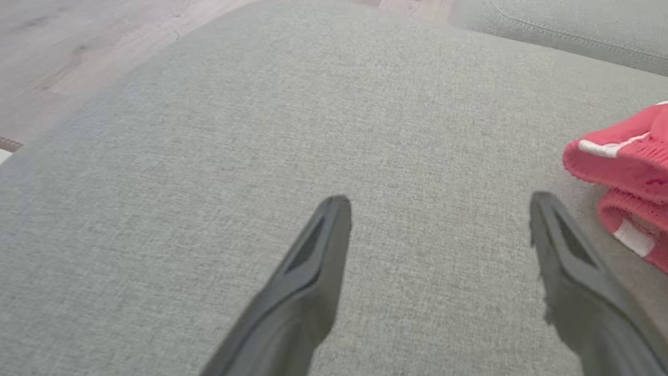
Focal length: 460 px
Of the spot at pixel (613,169) and the spot at pixel (283,372), the shallower in depth is the spot at pixel (283,372).
Of the spot at pixel (658,288) and the spot at pixel (311,22), the shallower in depth is the spot at pixel (658,288).
Of the spot at pixel (447,321) and the spot at pixel (26,234), the shallower in depth is the spot at pixel (447,321).
